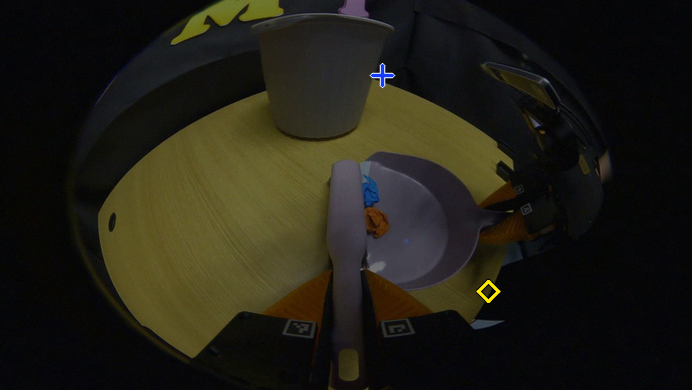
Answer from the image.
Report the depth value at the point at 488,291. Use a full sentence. In this image, the depth of the point at 488,291 is roughly 16.4 centimetres.
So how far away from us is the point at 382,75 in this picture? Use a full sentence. The camera is separated from the point at 382,75 by 49.1 centimetres.
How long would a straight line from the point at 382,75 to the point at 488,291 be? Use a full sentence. The 3D distance between the point at 382,75 and the point at 488,291 comes to 72.3 centimetres.
